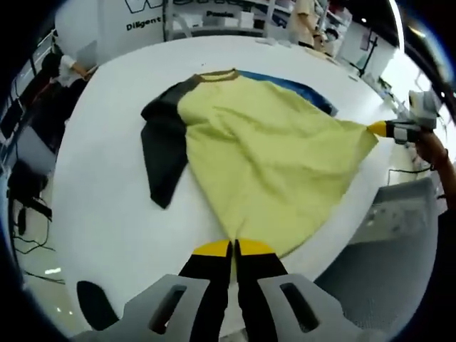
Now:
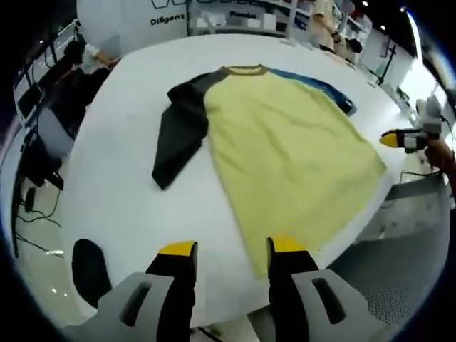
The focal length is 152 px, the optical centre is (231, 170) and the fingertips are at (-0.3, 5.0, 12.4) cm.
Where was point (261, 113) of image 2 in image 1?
[234, 121]
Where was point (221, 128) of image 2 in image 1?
[197, 140]
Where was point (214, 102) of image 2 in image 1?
[187, 113]
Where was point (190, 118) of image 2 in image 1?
[168, 132]
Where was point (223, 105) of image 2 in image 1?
[196, 115]
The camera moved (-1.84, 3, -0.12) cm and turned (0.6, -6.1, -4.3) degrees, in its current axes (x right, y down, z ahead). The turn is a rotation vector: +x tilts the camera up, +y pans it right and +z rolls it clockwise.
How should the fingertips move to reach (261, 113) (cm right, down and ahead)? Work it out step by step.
In image 1: (234, 121)
Lens distortion: too large to triangulate
Depth ≈ 24.9 cm
Right of the camera ≈ 5.3 cm
Down from the camera ≈ -10.0 cm
From the fingertips = (right, down, depth) − fingertips = (5.3, -10.0, 24.9) − (-0.3, 5.0, 12.4) = (5.6, -15.0, 12.5) cm
Between the fingers? no
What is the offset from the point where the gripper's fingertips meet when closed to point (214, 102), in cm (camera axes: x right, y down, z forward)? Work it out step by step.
In image 1: (187, 113)
Lens distortion: too large to triangulate
Depth ≈ 23.0 cm
Right of the camera ≈ -2.8 cm
Down from the camera ≈ -11.1 cm
From the fingertips = (right, down, depth) − fingertips = (-2.8, -11.1, 23.0) − (-0.3, 5.0, 12.4) = (-2.5, -16.1, 10.6) cm
Between the fingers? no
